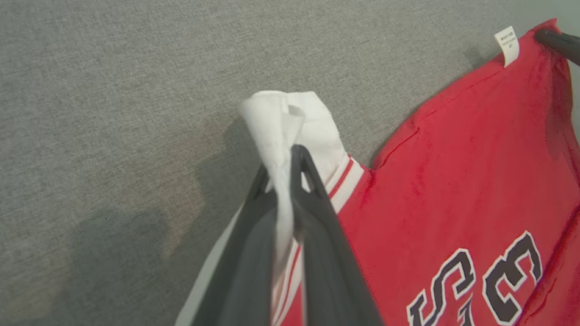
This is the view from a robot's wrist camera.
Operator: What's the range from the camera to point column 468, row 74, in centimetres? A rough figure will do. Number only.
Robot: 26
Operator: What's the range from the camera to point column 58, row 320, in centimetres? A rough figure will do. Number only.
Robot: 12
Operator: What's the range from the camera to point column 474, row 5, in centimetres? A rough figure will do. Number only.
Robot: 32
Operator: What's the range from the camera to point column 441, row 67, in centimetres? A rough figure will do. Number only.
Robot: 26
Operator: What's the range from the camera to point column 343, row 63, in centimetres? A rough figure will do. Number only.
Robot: 22
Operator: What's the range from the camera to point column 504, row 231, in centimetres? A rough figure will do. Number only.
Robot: 24
